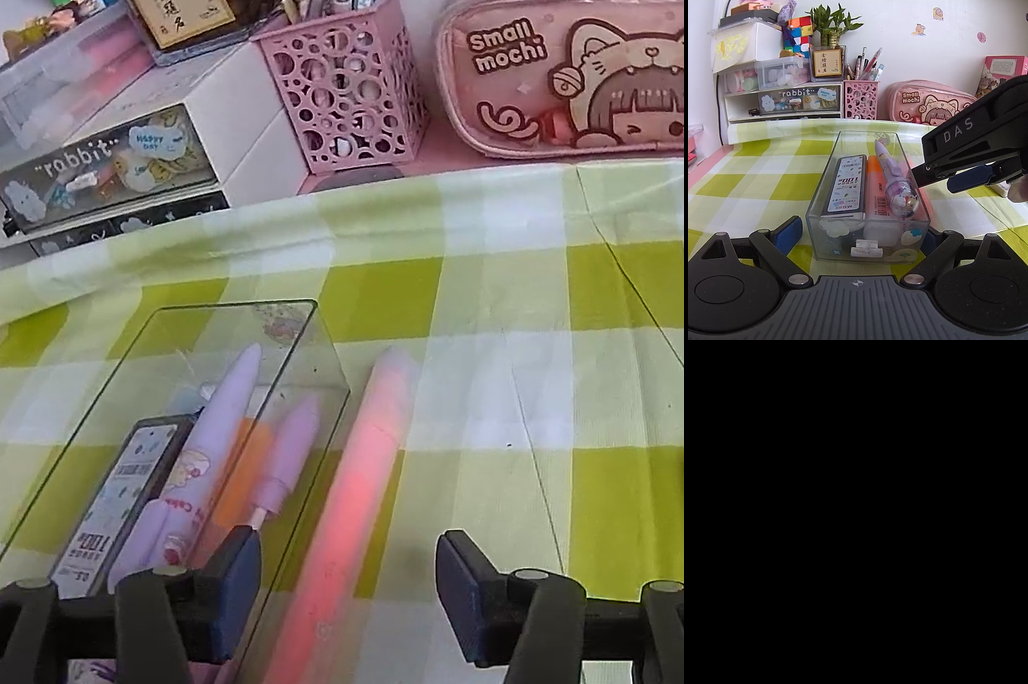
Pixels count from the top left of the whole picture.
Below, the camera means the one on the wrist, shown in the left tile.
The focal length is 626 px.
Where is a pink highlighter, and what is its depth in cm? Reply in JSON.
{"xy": [366, 478], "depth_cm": 19.1}
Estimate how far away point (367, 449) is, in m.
0.20
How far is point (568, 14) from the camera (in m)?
0.24
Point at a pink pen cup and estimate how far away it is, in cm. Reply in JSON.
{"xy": [350, 77], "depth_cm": 31.7}
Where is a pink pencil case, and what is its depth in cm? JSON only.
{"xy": [633, 61], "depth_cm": 24.7}
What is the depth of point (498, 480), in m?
0.19
